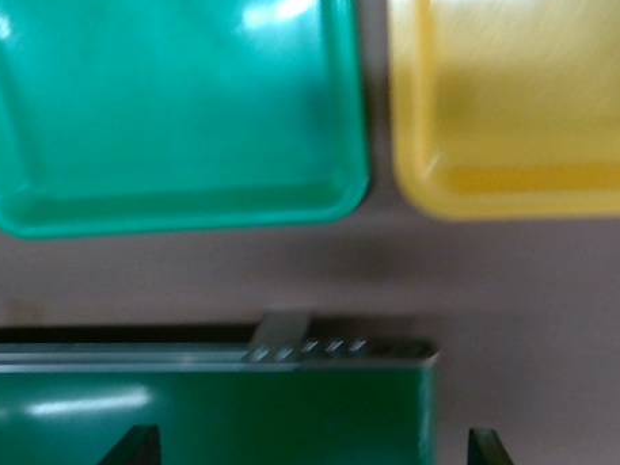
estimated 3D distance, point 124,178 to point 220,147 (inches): 2.8
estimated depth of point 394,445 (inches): 12.4
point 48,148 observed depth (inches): 14.2
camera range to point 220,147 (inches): 13.4
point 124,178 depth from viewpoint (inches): 14.1
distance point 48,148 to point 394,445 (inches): 11.6
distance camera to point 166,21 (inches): 12.6
